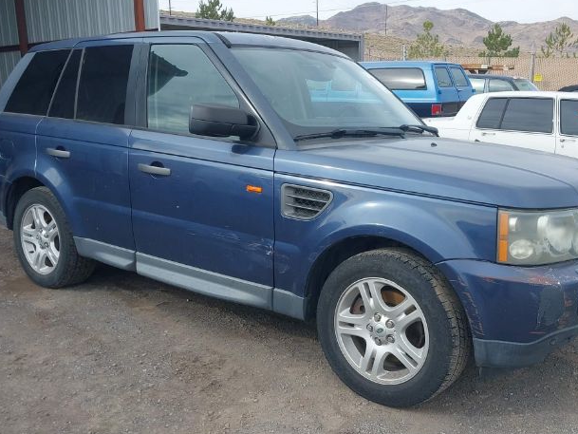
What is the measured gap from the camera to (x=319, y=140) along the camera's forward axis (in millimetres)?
3615

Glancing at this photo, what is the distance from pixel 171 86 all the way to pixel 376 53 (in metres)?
57.2

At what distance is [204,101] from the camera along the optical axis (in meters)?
3.92

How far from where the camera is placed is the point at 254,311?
178 inches

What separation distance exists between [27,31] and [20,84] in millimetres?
9332

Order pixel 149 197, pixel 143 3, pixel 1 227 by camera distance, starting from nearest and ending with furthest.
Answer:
1. pixel 149 197
2. pixel 1 227
3. pixel 143 3

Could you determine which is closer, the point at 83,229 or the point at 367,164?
the point at 367,164

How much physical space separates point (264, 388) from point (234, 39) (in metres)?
2.16

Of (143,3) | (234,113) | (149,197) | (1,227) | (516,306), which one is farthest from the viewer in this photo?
(143,3)

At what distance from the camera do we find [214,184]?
3700 millimetres

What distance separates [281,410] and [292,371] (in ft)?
1.42

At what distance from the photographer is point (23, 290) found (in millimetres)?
5093

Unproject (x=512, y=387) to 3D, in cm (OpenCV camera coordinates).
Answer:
(123, 94, 342)

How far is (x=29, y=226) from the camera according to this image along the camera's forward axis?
5082 mm

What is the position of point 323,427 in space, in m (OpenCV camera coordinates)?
(0.17, 1.02, 3.04)

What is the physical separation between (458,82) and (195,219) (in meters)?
11.6

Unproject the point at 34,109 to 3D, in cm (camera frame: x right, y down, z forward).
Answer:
(-198, -83, 506)

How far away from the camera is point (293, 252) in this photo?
11.1 ft

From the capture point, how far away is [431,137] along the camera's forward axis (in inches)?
164

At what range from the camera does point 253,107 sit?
3634 millimetres

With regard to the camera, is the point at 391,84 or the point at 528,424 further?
the point at 391,84

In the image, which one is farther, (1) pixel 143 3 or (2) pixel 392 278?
(1) pixel 143 3

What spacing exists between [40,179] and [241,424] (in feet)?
8.86
